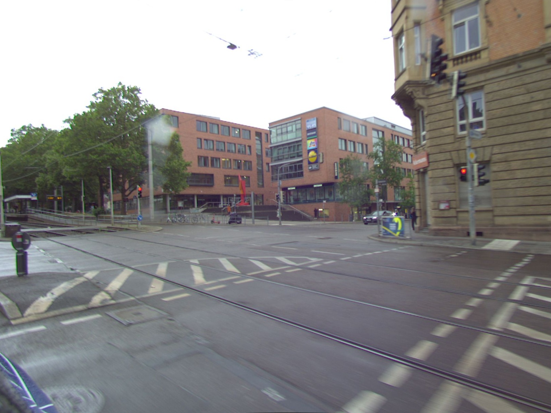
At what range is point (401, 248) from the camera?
13433 mm

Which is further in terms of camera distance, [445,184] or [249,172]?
[249,172]

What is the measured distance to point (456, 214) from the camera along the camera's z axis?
15885 millimetres

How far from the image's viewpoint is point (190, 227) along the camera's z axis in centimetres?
3602

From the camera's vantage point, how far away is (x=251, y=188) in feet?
241

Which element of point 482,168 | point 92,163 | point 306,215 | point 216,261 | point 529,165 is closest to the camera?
point 216,261

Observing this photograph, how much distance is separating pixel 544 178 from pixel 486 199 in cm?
237

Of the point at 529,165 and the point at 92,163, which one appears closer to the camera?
the point at 529,165

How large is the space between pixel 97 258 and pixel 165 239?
721 cm

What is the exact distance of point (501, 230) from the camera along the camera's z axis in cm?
1444

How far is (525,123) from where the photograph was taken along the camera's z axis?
13.8 m

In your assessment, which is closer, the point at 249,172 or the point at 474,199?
the point at 474,199

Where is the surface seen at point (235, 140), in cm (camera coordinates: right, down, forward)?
(-814, -1323, 7126)

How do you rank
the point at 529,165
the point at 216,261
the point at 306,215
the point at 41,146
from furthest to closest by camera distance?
the point at 41,146, the point at 306,215, the point at 529,165, the point at 216,261

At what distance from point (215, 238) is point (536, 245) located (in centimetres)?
1581

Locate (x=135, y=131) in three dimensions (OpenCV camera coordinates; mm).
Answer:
(-17482, -9087, 43735)

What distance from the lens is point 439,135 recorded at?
16186 mm

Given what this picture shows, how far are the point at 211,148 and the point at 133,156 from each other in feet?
75.5

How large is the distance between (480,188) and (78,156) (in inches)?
1608

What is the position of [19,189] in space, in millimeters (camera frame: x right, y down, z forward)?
(-49312, -3278, 68651)

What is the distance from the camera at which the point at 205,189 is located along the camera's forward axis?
65.4 m

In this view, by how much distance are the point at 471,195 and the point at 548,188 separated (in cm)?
292

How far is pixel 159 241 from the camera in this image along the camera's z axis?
1941cm
